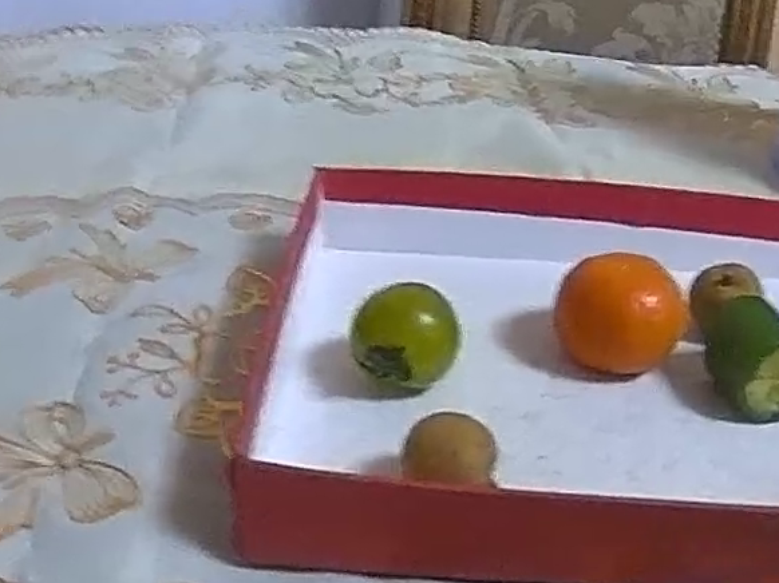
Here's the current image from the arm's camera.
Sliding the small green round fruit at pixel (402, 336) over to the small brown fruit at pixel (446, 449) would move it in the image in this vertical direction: down.
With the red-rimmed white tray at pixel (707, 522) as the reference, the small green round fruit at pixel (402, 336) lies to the left in the picture.
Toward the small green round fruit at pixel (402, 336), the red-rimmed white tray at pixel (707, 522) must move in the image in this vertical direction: up.
